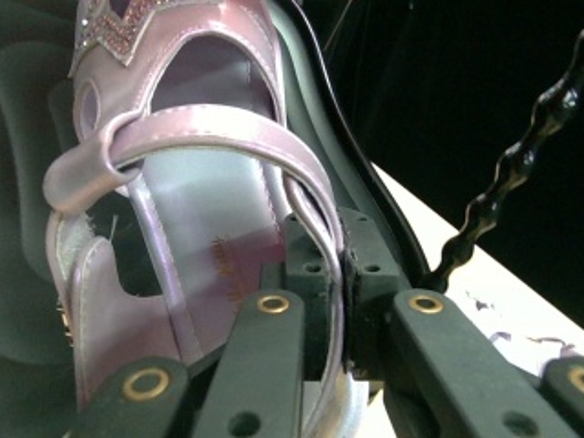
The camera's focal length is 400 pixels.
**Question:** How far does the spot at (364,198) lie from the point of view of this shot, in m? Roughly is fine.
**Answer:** ~0.25 meters

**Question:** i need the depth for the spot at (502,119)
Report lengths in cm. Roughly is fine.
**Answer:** ~100 centimeters

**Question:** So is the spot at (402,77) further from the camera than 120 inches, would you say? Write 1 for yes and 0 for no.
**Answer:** 0

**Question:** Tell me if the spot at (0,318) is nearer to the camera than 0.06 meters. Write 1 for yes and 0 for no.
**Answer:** 0

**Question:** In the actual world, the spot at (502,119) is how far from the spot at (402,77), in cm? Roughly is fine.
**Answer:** ~34 centimeters

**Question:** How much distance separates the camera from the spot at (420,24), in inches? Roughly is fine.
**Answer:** ~45 inches

